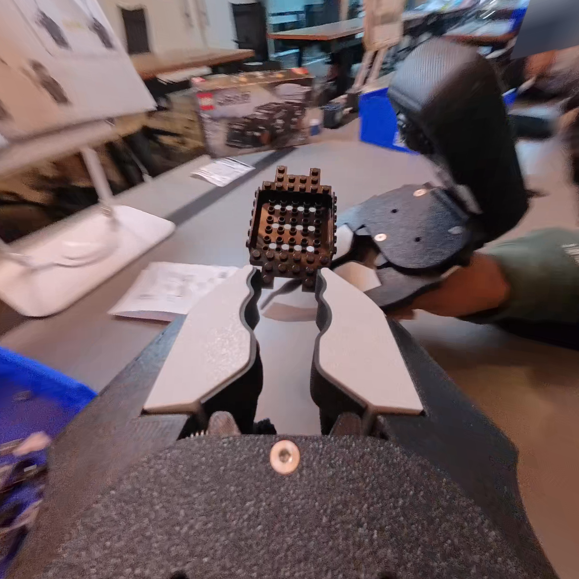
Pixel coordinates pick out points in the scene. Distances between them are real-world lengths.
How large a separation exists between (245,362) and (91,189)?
7.350 feet

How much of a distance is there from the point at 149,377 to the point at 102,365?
0.254 m

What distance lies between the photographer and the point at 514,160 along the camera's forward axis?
10.9 cm

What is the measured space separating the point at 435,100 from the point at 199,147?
3074 mm

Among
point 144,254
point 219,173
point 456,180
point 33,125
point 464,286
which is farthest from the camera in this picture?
point 219,173

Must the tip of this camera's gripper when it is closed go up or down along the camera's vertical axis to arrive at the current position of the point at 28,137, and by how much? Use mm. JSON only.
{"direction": "up", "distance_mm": 143}

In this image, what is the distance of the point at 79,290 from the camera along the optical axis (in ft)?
1.069

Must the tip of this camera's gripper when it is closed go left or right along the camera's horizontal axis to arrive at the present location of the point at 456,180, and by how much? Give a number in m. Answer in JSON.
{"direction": "right", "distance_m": 0.080}

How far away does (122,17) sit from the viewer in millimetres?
1984

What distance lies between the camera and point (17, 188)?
6.806 feet

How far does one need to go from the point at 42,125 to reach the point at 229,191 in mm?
287

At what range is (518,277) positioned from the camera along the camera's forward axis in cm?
18.8

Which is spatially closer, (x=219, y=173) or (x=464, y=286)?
(x=464, y=286)

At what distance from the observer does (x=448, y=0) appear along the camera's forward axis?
12.859 feet

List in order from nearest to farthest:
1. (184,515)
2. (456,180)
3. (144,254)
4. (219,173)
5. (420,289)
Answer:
(184,515), (456,180), (420,289), (144,254), (219,173)

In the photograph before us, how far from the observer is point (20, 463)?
198 millimetres

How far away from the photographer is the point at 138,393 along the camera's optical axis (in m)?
0.064

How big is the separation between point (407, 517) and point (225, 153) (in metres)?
0.704

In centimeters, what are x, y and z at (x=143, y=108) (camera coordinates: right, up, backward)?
(-19.2, 23.9, -32.1)

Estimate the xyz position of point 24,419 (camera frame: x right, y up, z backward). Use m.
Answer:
(-0.243, -0.120, -0.223)

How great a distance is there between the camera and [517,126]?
2.185 ft

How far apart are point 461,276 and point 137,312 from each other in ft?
1.079

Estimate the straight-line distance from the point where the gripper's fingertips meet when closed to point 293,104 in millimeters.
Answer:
597

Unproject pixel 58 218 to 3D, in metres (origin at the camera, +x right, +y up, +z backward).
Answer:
(-1.618, 0.499, -1.700)

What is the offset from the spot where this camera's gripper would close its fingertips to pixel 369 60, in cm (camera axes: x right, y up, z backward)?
(30.2, 85.6, -77.4)

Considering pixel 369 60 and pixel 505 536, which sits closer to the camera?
pixel 505 536

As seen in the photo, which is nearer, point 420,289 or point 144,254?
point 420,289
